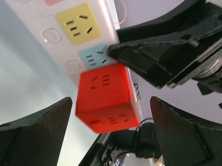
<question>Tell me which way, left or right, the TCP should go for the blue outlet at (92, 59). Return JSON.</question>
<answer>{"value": "left"}</answer>
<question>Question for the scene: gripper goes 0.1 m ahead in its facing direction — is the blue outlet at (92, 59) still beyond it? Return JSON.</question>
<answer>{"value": false}</answer>
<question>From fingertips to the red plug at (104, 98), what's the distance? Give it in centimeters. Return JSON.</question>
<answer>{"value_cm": 0.7}</answer>
